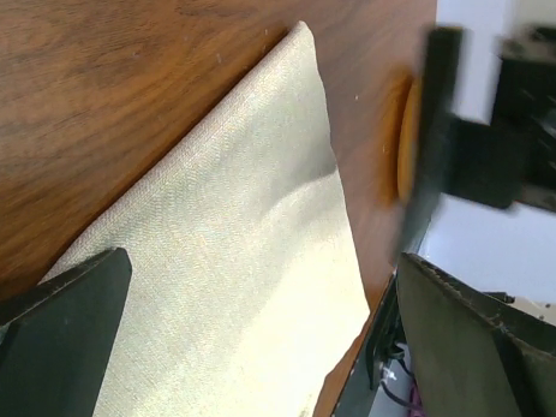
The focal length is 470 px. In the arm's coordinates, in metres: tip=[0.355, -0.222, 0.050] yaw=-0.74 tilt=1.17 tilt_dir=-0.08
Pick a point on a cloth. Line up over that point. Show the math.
Cloth: at (246, 307)
Going straight down, the gripper lands at: (157, 239)
Offset right in the picture ≈ 0.063 m
Offset up in the picture ≈ -0.057 m
Picture right, in the arm's axes = (cos(yaw), sin(yaw)) = (cos(-0.74), sin(-0.74)) = (0.738, -0.674)
Picture up, in the arm's axes = (-sin(yaw), cos(yaw)) = (0.674, 0.738)
Move = offset right * picture right + offset up * picture up = 0.063 * (0.738, -0.674) + (-0.057) * (0.674, 0.738) = (0.008, -0.085) m
Goal = tip + move = (0.355, -0.222) + (0.008, -0.085) = (0.363, -0.307) m
Length of the move = sqrt(0.008^2 + (-0.085)^2) = 0.085 m
Lined up already (within 0.02 m)? 0.085 >= 0.02, so no
